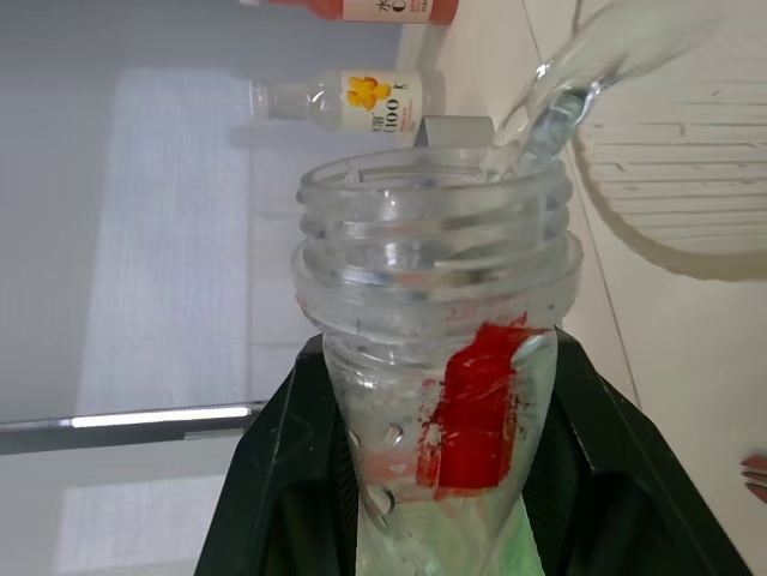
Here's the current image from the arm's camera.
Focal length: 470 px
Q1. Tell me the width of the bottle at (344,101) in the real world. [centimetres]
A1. 6.0 centimeters

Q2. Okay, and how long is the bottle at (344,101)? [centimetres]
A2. 19.0 centimeters

